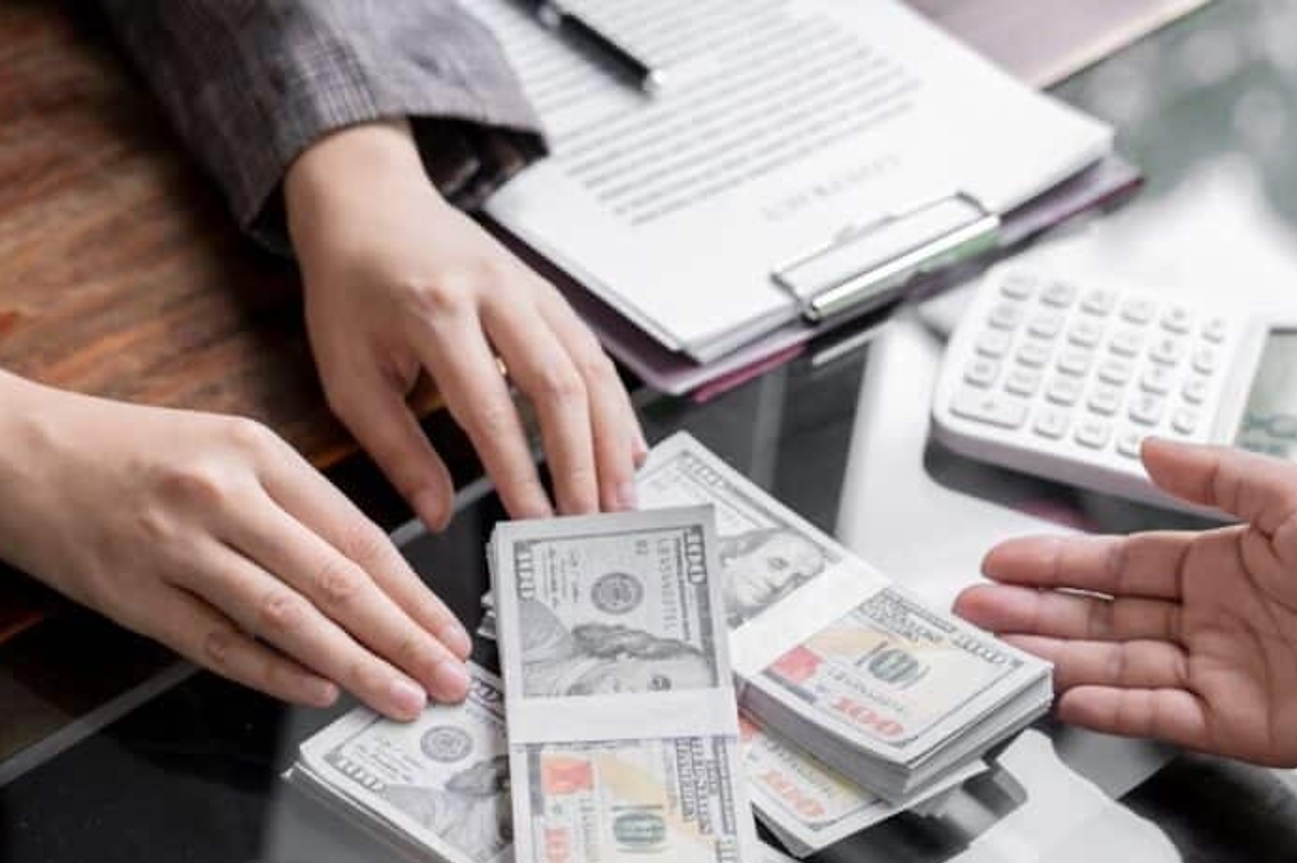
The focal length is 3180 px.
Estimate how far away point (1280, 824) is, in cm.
97.7
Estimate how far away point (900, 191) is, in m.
1.15
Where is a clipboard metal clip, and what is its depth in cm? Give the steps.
Position in the image: (886, 257)
Opposite edges: (787, 293), (994, 213)
Size in the image = sqrt((994 - 787)^2 + (293 - 213)^2) = 222 px
True size ≈ 7.8 cm
Distance from the camera = focal length * true size / size in the image = 3180 * 7.8 / 222 = 111.7 cm
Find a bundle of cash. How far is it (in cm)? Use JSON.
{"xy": [474, 814], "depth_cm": 94.4}
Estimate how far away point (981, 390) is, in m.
1.08
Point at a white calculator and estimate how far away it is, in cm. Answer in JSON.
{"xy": [1156, 383], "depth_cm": 108.1}
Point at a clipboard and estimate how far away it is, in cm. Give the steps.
Position in the image: (851, 276)
Opposite edges: (609, 349), (1139, 185)
Size in the image = sqrt((1139 - 609)^2 + (349 - 185)^2) = 555 px
True size ≈ 19.5 cm
Distance from the camera = focal length * true size / size in the image = 3180 * 19.5 / 555 = 111.7 cm
